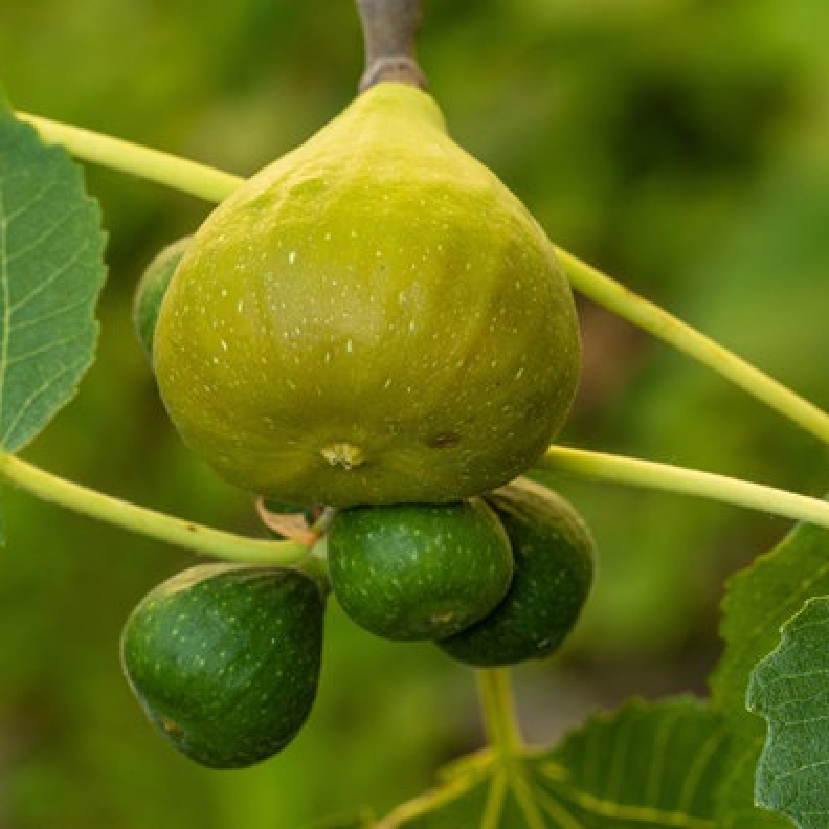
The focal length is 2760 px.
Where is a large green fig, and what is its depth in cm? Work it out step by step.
Position in the image: (369, 321)
Edge pixels: (164, 400), (549, 250)
Size in pixels = √((549 - 164)² + (400 - 250)²) = 413 px
Real size ≈ 4.7 cm
Depth = focal length × real size / size in pixels = 2760 × 4.7 / 413 = 31.4 cm
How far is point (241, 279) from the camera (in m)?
0.311
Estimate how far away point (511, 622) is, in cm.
36.2
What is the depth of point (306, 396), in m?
0.312
